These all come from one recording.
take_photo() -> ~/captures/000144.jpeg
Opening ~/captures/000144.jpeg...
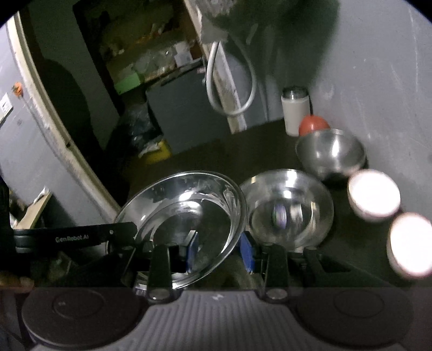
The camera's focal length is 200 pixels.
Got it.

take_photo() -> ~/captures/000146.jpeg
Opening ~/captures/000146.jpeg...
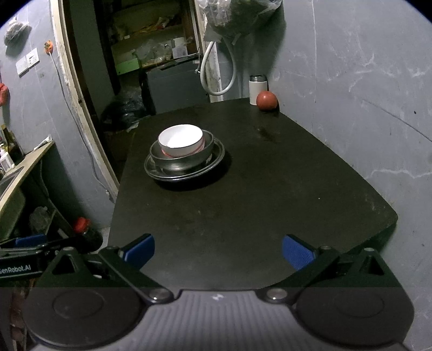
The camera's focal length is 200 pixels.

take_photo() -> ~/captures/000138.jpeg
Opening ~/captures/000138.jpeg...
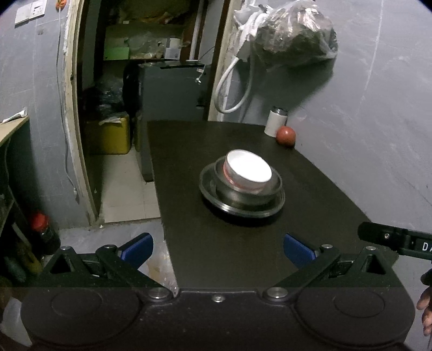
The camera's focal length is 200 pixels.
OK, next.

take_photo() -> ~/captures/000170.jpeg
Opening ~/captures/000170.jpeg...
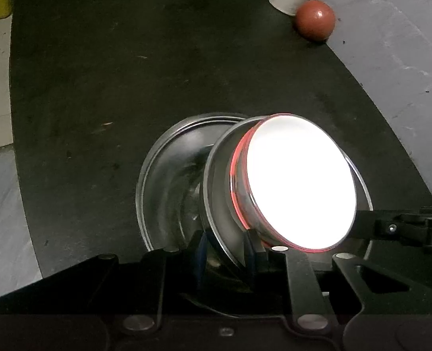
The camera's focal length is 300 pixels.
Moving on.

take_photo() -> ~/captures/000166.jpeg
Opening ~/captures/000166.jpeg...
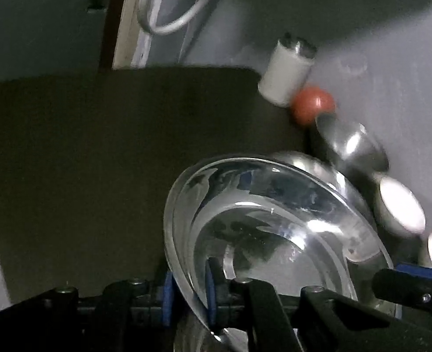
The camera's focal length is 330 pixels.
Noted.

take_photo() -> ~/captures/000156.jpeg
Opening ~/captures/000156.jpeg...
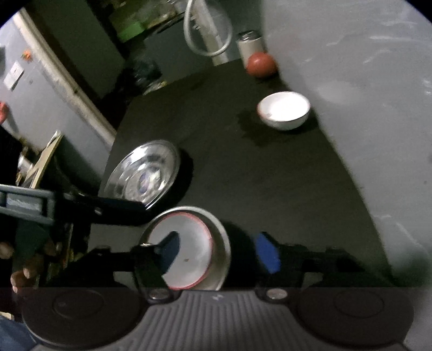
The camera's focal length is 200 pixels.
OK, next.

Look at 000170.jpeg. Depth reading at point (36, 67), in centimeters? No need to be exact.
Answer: approximately 23 cm
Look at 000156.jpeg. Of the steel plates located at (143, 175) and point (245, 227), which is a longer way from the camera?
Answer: the steel plates located at (143, 175)
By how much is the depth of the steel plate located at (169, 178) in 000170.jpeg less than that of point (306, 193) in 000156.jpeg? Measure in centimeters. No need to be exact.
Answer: 5 cm
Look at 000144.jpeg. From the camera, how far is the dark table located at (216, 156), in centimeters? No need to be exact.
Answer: approximately 47 cm
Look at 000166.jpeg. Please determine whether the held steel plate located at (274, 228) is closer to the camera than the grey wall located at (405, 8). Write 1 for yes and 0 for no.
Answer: 1
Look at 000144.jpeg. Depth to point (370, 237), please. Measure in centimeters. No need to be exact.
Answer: approximately 21 cm
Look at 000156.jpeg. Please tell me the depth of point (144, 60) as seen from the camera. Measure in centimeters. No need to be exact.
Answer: approximately 151 cm
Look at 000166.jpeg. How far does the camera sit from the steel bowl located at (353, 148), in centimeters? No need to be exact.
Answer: approximately 45 cm
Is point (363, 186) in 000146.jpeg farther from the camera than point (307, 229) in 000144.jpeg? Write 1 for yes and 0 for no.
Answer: 1
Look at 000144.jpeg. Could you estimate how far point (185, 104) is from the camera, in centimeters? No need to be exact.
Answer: approximately 103 cm
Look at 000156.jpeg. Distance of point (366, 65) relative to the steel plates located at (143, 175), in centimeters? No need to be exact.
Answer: approximately 39 cm
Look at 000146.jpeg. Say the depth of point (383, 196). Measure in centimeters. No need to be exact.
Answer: approximately 28 cm
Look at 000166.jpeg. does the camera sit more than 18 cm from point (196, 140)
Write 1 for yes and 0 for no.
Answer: 1
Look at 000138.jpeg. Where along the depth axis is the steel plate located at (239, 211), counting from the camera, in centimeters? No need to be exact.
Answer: approximately 32 cm
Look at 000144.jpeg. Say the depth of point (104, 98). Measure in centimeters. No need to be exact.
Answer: approximately 154 cm
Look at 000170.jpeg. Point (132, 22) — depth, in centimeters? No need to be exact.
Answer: approximately 31 cm
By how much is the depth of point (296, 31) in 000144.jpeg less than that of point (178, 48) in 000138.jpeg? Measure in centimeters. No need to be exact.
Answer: 134 cm
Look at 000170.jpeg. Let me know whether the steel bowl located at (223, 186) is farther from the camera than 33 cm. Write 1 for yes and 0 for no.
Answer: 0
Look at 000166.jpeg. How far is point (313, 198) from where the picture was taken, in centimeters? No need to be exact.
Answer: approximately 23 cm
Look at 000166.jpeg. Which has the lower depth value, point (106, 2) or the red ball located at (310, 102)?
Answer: the red ball located at (310, 102)
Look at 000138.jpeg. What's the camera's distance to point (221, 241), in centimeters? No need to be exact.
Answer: approximately 30 cm
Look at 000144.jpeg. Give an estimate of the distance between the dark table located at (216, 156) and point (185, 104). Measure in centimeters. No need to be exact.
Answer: approximately 70 cm
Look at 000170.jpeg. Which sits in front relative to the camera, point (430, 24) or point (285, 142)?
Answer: point (285, 142)
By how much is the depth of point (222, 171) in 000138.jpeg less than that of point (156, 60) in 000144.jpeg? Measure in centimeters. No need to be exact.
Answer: 119 cm
